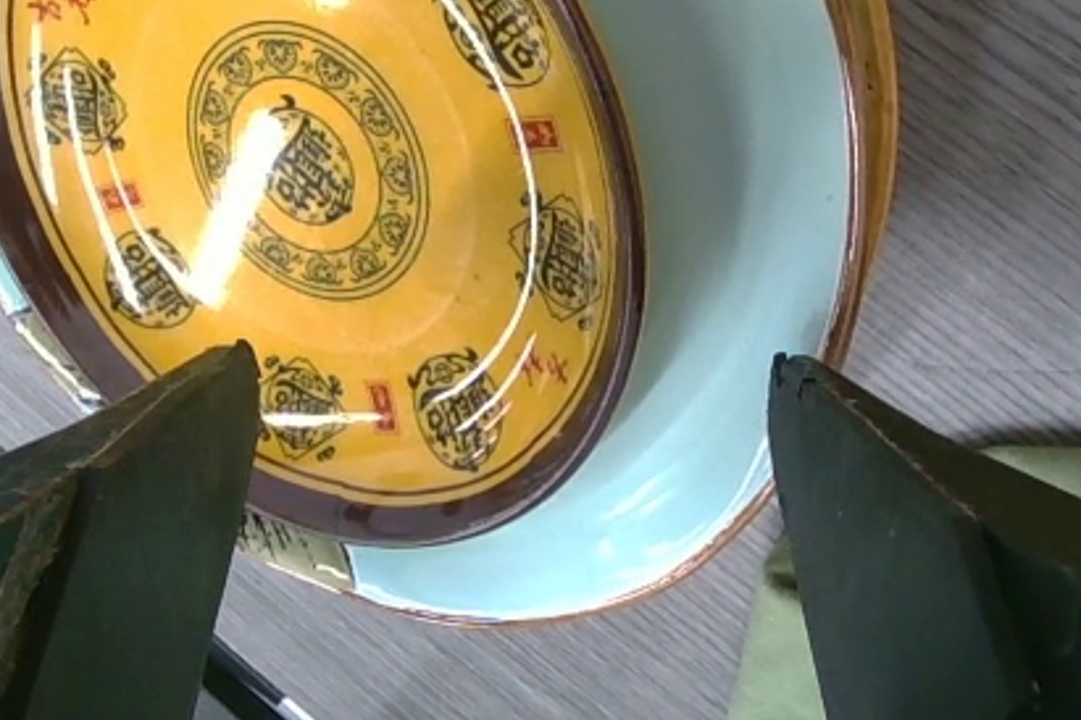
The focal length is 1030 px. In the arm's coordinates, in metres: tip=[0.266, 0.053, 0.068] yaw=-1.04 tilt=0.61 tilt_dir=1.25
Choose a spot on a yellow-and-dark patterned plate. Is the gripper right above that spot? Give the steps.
Yellow-and-dark patterned plate: at (285, 93)
Where the gripper would land: (567, 307)
Offset right in the image ~ -0.059 m
Offset up in the image ~ 0.026 m
Image right, in the arm's axes = (cos(yaw), sin(yaw)) = (cos(-1.04), sin(-1.04)) = (0.506, -0.862)
Image up, in the arm's axes = (-sin(yaw), cos(yaw)) = (0.862, 0.506)
Move = offset right * image right + offset up * image up = -0.059 * (0.506, -0.862) + 0.026 * (0.862, 0.506) = (-0.007, 0.064) m
Target = tip + move = (0.266, 0.053) + (-0.007, 0.064) = (0.259, 0.117) m
Length of the move = sqrt((-0.007)**2 + 0.064**2) = 0.064 m
Lined up (within 0.02 m)? 0.064 >= 0.02, so no
